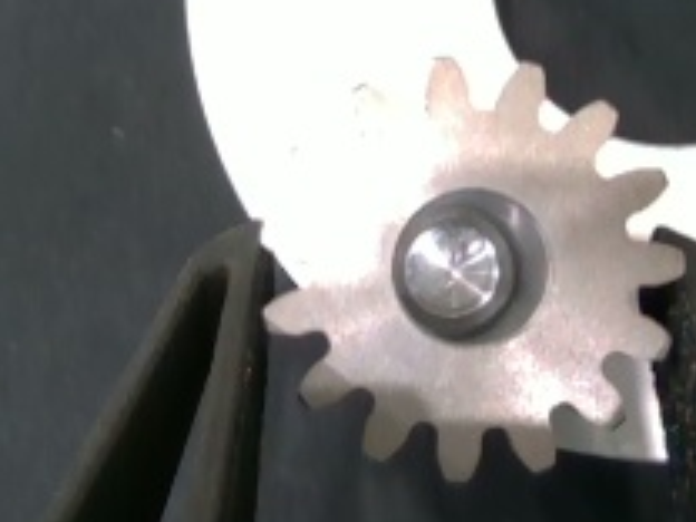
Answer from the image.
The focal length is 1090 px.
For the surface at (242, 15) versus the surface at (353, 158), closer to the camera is the surface at (353, 158).
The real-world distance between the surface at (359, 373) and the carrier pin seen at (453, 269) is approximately 13 mm.
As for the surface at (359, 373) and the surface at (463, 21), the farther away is the surface at (463, 21).
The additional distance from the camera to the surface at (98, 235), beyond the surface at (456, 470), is 65 mm.
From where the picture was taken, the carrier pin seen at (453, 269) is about 103 mm away.
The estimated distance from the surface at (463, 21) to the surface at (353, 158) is 67 mm.
